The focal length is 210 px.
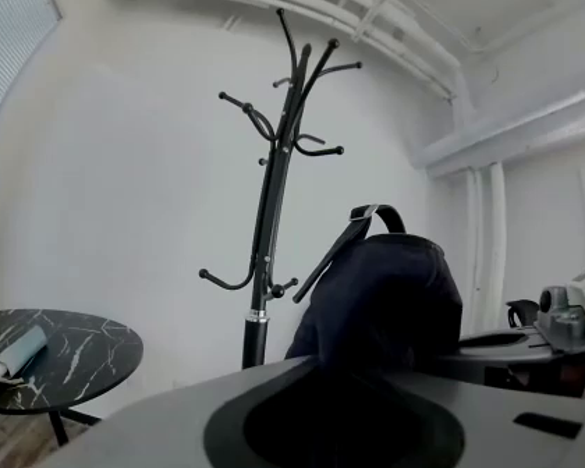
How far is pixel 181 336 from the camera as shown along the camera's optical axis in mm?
918

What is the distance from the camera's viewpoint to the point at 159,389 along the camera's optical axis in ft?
2.784

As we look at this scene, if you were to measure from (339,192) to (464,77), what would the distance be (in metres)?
1.389

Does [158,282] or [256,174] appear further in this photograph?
[256,174]

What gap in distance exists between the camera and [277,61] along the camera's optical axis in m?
1.240

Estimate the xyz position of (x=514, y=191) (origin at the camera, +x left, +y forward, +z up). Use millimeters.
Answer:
(-1519, 981, 343)

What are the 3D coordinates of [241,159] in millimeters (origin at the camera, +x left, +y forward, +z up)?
(273, 1101, 395)

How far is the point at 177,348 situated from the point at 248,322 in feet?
2.550

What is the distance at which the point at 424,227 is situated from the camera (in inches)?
55.29

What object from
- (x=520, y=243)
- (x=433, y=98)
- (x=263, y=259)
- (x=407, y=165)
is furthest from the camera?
(x=433, y=98)

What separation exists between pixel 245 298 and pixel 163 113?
1093mm

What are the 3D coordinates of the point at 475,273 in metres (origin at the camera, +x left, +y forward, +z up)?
(-1.195, 1.053, -0.244)

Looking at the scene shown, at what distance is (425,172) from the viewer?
1484mm

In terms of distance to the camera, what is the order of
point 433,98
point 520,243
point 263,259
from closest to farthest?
point 263,259
point 520,243
point 433,98

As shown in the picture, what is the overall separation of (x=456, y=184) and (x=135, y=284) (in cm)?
230.9

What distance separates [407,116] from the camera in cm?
149.6

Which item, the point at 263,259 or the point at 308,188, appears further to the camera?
the point at 308,188

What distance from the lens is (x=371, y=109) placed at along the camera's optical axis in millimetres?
1388

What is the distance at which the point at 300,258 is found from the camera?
1.114m

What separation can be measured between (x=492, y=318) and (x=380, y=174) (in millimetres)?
1196

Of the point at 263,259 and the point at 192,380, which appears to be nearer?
the point at 263,259

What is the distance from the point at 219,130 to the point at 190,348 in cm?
113.2

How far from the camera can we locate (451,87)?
1.332 meters
